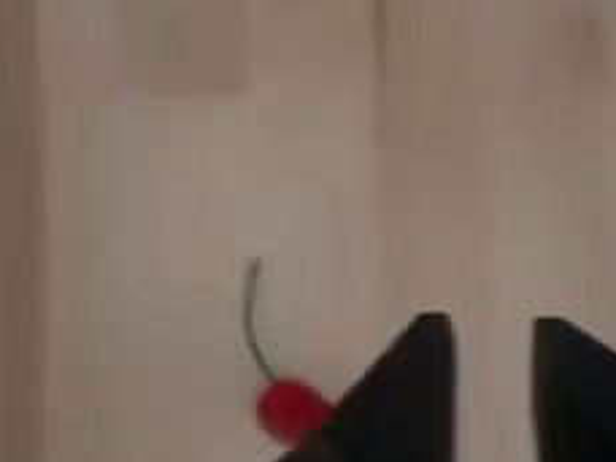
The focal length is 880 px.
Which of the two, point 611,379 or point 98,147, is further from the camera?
point 98,147

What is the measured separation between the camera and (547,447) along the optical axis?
0.094m

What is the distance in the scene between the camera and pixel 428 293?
0.307m

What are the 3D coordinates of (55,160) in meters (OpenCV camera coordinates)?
(-0.081, -0.023, 0.295)

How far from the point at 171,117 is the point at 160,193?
0.085 ft

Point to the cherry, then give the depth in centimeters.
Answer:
[287,403], 28.9 centimeters

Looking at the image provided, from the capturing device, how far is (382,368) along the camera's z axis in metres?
0.088

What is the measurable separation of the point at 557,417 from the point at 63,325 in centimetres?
22.5

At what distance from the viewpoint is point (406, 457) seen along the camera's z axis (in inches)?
2.71

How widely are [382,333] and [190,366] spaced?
0.065 metres

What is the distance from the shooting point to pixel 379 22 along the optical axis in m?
0.316

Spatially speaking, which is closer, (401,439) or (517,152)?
(401,439)

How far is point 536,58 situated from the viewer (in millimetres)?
322

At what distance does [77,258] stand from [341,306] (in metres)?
0.088

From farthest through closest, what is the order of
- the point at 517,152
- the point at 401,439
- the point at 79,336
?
the point at 517,152, the point at 79,336, the point at 401,439

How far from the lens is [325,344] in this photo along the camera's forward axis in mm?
300

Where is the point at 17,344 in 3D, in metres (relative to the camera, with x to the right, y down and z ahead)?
(-0.090, 0.035, 0.287)

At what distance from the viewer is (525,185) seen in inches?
12.46
